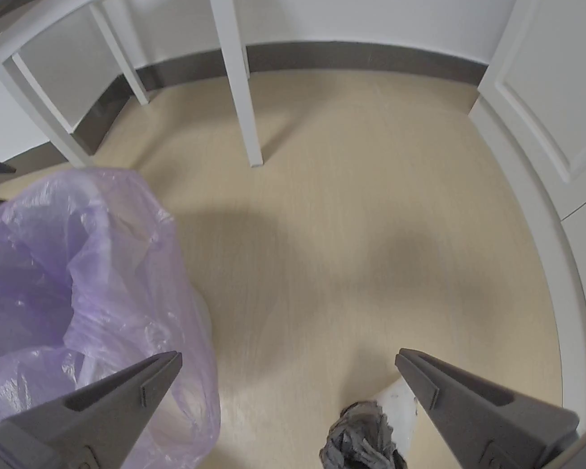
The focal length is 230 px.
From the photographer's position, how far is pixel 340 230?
385 mm

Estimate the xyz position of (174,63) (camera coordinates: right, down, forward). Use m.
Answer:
(-0.358, -0.523, 0.563)

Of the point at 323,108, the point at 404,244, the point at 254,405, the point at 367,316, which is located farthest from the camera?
the point at 323,108

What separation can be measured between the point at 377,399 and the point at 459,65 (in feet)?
3.129

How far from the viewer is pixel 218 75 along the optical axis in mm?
621

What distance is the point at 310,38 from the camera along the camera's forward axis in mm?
544

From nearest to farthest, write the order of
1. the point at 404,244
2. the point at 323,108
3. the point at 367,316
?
the point at 367,316
the point at 404,244
the point at 323,108

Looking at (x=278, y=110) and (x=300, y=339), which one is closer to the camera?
(x=300, y=339)

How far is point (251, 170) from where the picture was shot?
447 mm

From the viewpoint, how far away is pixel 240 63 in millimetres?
267

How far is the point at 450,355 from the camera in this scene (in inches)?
11.34

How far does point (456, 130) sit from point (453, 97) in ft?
0.611

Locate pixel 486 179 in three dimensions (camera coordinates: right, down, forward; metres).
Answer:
(0.442, -0.125, 0.432)

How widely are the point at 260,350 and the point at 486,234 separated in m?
0.458

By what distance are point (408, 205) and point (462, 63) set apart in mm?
649

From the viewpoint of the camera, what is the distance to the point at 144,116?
0.564 m

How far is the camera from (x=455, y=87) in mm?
613

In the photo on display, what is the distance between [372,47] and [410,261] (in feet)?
2.083

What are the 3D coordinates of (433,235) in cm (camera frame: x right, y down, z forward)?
(24.8, 0.0, 37.6)

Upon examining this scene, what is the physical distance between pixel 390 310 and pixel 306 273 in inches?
5.45

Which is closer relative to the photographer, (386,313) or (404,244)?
(386,313)

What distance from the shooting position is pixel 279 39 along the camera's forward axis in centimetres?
54.1

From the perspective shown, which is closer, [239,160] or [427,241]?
[427,241]
